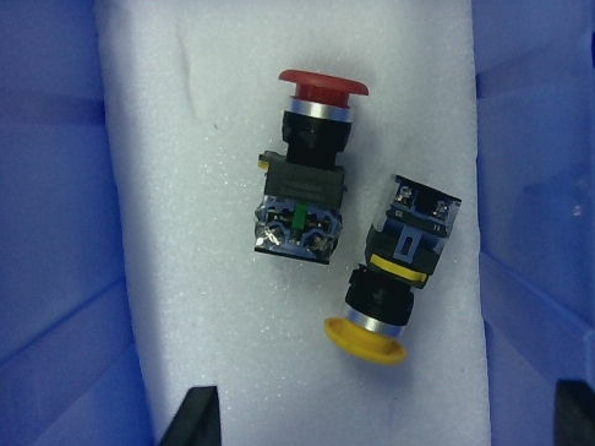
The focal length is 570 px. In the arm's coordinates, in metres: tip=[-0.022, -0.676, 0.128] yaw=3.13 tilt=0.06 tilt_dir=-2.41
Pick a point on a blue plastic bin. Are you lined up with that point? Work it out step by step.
Blue plastic bin: pixel (28, 206)
Spot straight below the gripper: (360, 316)
Offset right in the picture ≈ -0.118 m
Offset up in the picture ≈ 0.054 m
Picture right, in the arm's axes = (cos(yaw), sin(yaw)) = (cos(3.13), sin(3.13)) = (-1.000, 0.012)
Picture up, in the arm's axes = (-sin(yaw), cos(yaw)) = (-0.012, -1.000)
Move = offset right × picture right + offset up × picture up = -0.118 × (-1.000, 0.012) + 0.054 × (-0.012, -1.000) = (0.117, -0.055) m
Goal = tip + move = (-0.022, -0.676) + (0.117, -0.055) = (0.095, -0.731) m
Length of the move = √(0.117² + (-0.055)²) = 0.129 m
Lined up (within 0.02 m)? 0.129 ≥ 0.02, so no
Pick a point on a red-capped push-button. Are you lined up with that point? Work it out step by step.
Red-capped push-button: pixel (305, 175)
Spot straight below the gripper: (360, 316)
Offset right in the picture ≈ -0.023 m
Offset up in the picture ≈ 0.061 m
Picture right, in the arm's axes = (cos(yaw), sin(yaw)) = (cos(3.13), sin(3.13)) = (-1.000, 0.012)
Picture up, in the arm's axes = (-sin(yaw), cos(yaw)) = (-0.012, -1.000)
Move = offset right × picture right + offset up × picture up = -0.023 × (-1.000, 0.012) + 0.061 × (-0.012, -1.000) = (0.022, -0.061) m
Goal = tip + move = (-0.022, -0.676) + (0.022, -0.061) = (0.000, -0.737) m
Length of the move = √(0.022² + (-0.061)²) = 0.065 m
Lined up (within 0.02 m)? 0.065 ≥ 0.02, so no
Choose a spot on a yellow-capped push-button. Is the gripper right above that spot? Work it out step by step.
Yellow-capped push-button: pixel (393, 268)
Spot straight below the gripper: (360, 316)
Offset right in the picture ≈ 0.014 m
Offset up in the picture ≈ 0.021 m
Picture right, in the arm's axes = (cos(yaw), sin(yaw)) = (cos(3.13), sin(3.13)) = (-1.000, 0.012)
Picture up, in the arm's axes = (-sin(yaw), cos(yaw)) = (-0.012, -1.000)
Move = offset right × picture right + offset up × picture up = 0.014 × (-1.000, 0.012) + 0.021 × (-0.012, -1.000) = (-0.014, -0.021) m
Goal = tip + move = (-0.022, -0.676) + (-0.014, -0.021) = (-0.036, -0.697) m
Length of the move = √((-0.014)² + (-0.021)²) = 0.025 m
Lined up (within 0.02 m)? 0.025 ≥ 0.02, so no
